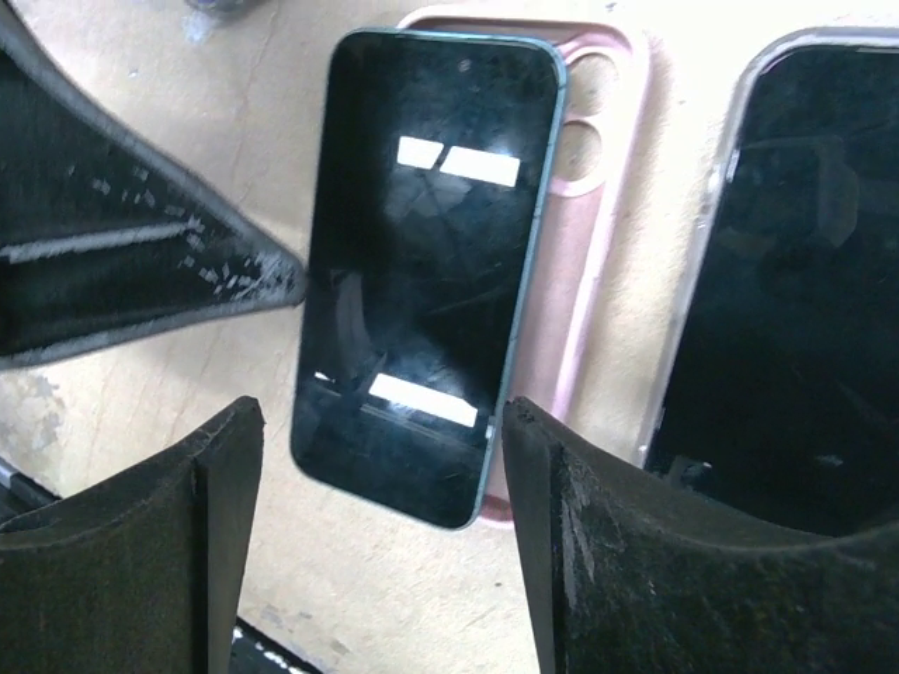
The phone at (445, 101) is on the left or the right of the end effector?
Right.

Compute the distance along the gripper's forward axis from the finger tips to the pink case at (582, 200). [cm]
About 6.0 centimetres.

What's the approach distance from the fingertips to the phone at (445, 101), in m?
About 0.079 metres.

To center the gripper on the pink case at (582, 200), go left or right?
Right.

